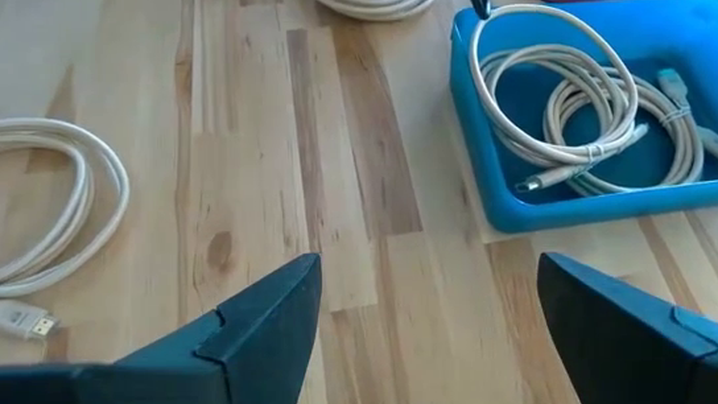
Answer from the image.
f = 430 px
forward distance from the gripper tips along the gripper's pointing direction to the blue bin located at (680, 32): 343 millimetres
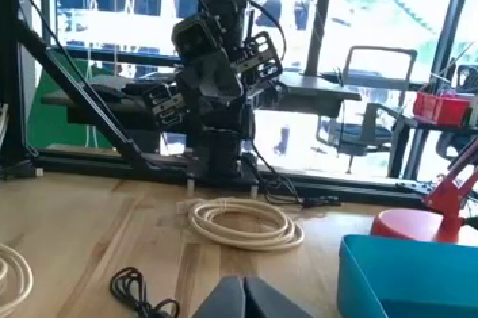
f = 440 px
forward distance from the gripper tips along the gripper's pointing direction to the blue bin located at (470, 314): 294 millimetres
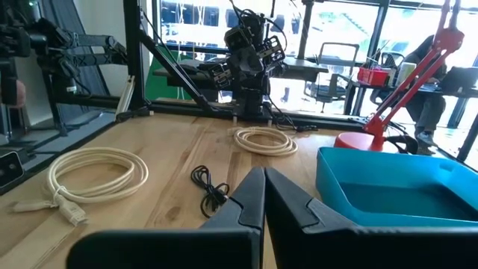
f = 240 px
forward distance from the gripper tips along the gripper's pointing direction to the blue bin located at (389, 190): 295 millimetres
